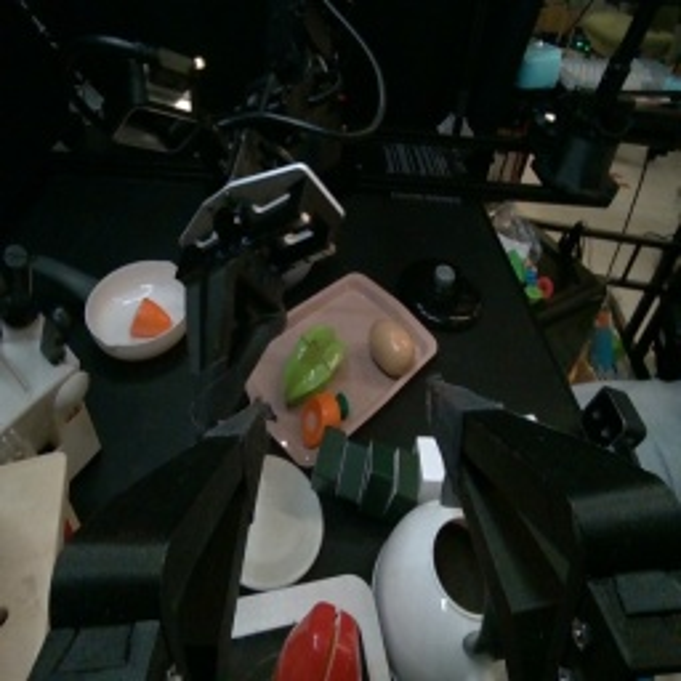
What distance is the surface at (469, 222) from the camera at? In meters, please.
0.592
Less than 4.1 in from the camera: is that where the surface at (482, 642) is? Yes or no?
no
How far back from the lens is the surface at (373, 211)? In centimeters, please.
58.7
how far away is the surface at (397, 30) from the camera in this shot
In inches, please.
25.1
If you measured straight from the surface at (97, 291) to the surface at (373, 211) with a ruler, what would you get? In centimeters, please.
35.2
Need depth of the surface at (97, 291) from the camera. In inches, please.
16.8
